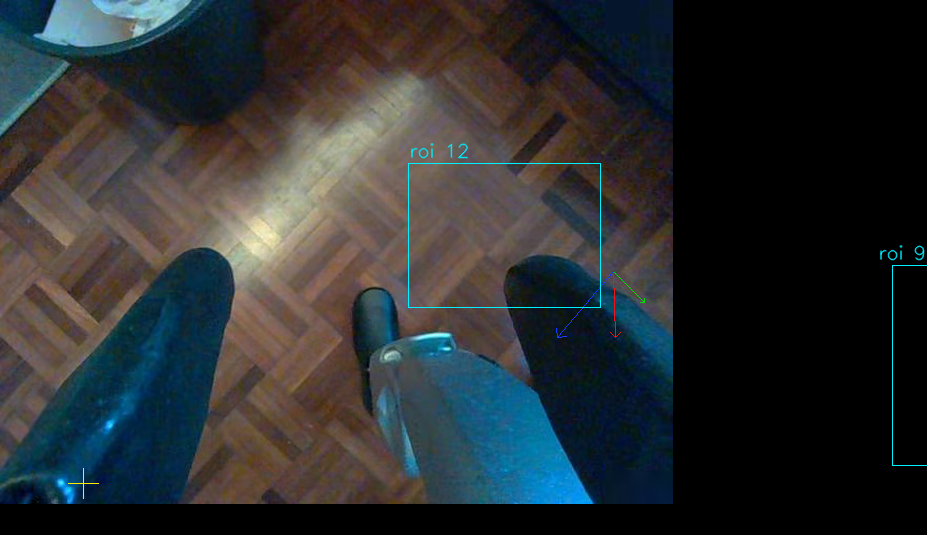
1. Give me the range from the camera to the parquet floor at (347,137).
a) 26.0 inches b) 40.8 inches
a) 26.0 inches
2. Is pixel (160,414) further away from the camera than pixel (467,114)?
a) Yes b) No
b) No
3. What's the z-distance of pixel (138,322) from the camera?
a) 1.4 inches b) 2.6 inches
b) 2.6 inches
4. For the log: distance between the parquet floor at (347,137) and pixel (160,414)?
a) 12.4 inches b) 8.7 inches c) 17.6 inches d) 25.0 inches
d) 25.0 inches
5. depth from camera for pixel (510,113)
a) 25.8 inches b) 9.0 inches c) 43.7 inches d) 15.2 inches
a) 25.8 inches
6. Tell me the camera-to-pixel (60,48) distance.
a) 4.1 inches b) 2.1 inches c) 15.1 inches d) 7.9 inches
c) 15.1 inches
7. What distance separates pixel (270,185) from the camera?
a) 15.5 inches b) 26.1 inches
b) 26.1 inches
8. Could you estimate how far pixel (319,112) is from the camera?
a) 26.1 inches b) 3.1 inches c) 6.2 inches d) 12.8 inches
a) 26.1 inches
